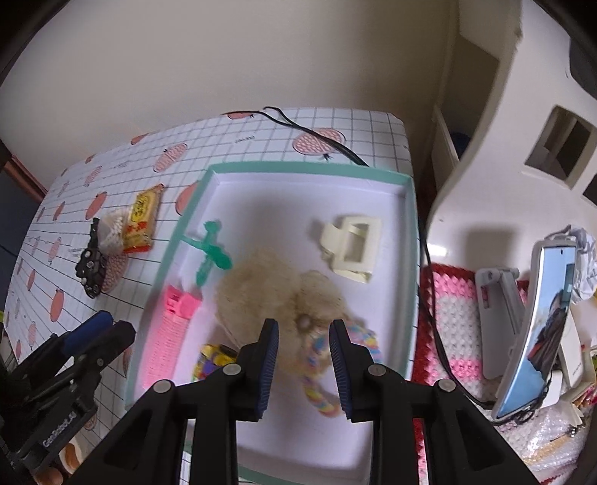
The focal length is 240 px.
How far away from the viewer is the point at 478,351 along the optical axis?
0.517 ft

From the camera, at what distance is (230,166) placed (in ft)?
0.86

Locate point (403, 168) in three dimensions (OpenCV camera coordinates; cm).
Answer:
(12.9, -9.5, 26.1)

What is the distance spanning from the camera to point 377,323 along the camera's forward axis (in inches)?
7.00

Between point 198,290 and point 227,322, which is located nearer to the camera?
point 227,322

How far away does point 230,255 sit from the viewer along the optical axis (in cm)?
22.9

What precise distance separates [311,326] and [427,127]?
441mm

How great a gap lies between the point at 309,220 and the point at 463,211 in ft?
0.50

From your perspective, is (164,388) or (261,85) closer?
(164,388)

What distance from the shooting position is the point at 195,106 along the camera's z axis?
1.447 ft

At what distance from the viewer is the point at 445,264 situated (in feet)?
0.65

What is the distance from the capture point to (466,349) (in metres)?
0.16

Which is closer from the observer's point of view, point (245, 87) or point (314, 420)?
point (314, 420)

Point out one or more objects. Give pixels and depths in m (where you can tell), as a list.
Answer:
- green hair clip [212, 252]: 0.217 m
- stand [494, 325]: 0.161 m
- yellow-and-purple fidget toy [213, 361]: 0.144 m
- pink crocheted mat [453, 311]: 0.181 m
- cream lace scrunchie [274, 296]

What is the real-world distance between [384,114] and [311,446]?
43.8 centimetres

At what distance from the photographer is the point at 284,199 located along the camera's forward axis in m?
0.25

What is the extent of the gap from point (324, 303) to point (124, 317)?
241 mm

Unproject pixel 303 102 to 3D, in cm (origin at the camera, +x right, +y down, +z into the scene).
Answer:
(1.0, -28.0, 40.8)
